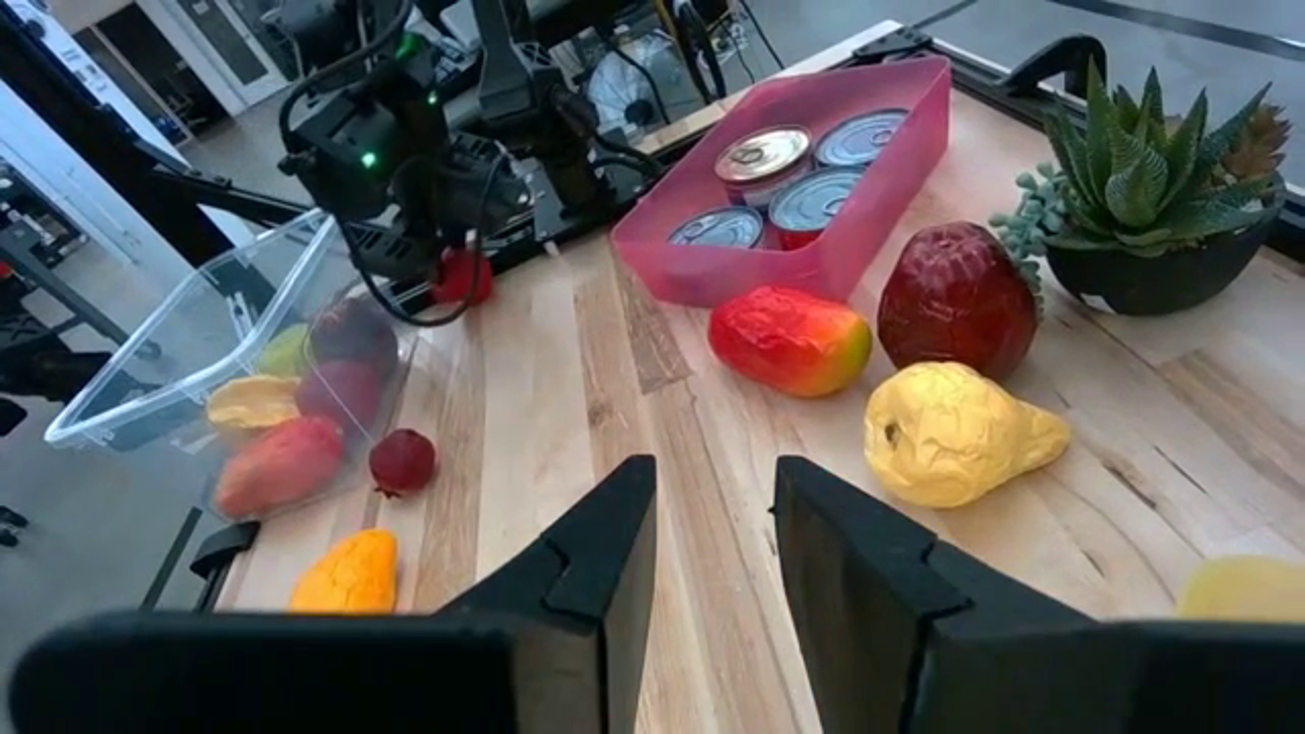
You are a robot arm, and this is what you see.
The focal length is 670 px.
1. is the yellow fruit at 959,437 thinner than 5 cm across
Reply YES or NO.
NO.
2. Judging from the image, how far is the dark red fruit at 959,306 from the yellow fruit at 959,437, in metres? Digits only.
0.080
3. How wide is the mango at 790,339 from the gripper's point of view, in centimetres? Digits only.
5.7
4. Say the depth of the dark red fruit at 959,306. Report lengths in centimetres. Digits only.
32.7
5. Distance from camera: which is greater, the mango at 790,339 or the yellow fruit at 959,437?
mango
